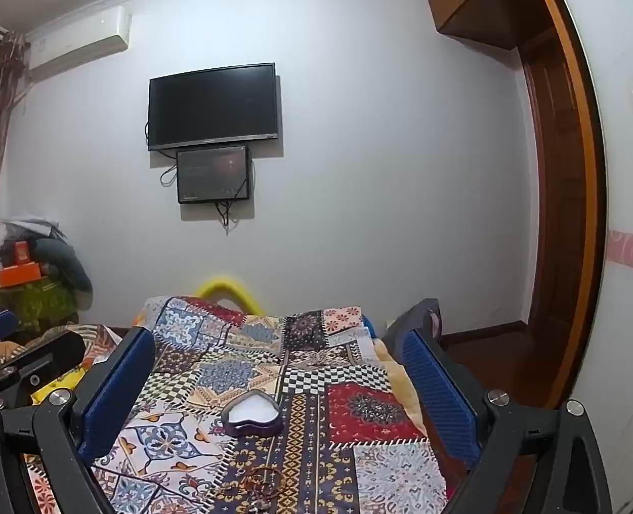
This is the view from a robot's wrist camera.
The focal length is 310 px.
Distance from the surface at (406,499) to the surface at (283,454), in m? approx. 0.196 meters
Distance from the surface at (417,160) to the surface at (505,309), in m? approx. 1.229 meters
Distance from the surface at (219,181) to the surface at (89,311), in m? approx. 1.255 meters
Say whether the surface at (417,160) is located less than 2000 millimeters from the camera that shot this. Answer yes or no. yes
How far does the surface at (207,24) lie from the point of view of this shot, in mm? approx. 1422 millimeters
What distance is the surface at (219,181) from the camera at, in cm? approx. 153.2 centimeters
